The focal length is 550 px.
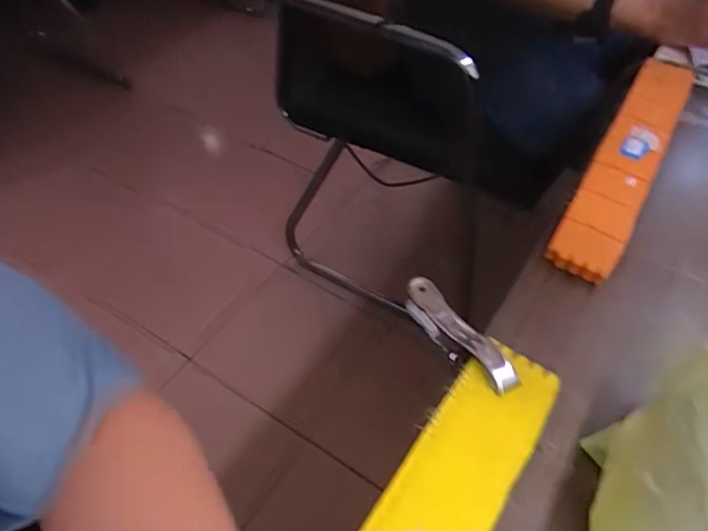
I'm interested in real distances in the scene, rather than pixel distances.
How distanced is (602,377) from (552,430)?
0.054 meters

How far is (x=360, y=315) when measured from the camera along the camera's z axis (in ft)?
4.143

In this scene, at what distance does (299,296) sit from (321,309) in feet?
0.222

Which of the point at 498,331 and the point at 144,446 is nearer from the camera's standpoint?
the point at 144,446

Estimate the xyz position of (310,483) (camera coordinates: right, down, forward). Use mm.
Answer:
(-82, 408, 1028)

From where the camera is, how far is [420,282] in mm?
427

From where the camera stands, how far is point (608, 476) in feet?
0.978

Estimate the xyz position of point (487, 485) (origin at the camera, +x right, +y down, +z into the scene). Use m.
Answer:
(0.077, 0.126, 0.313)

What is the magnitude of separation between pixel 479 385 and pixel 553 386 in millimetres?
51

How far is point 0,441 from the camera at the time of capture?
234 millimetres

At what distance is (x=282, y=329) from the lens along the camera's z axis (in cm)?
130.8

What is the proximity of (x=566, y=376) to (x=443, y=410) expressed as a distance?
0.096 meters

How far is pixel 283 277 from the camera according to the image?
4.390 ft

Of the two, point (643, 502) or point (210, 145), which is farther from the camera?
point (210, 145)

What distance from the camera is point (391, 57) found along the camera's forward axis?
82.1cm

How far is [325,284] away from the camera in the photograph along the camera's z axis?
1.299 meters

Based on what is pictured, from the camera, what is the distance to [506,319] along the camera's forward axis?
0.409 m

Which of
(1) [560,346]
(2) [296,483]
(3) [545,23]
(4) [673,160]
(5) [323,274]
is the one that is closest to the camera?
(1) [560,346]

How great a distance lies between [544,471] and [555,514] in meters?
0.026

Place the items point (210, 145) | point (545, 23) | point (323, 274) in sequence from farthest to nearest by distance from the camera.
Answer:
point (210, 145) → point (323, 274) → point (545, 23)

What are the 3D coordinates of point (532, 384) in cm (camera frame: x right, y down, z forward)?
(11.7, 7.8, 35.6)

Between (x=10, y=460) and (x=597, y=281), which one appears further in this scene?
(x=597, y=281)

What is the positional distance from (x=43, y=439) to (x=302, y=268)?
3.505 ft
